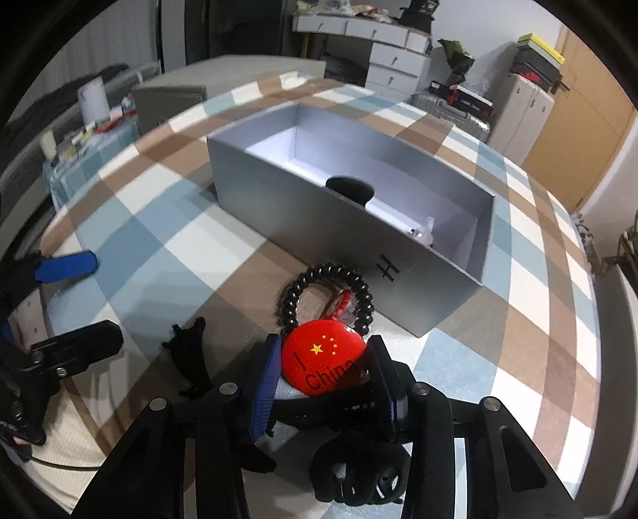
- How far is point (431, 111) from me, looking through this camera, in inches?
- 40.1 inches from the camera.
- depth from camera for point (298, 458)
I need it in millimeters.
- It's about 98 millimeters away.
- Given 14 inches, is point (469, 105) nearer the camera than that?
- No
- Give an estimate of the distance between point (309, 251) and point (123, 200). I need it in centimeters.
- About 20.6 centimeters apart.
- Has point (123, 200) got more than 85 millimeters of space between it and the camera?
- Yes
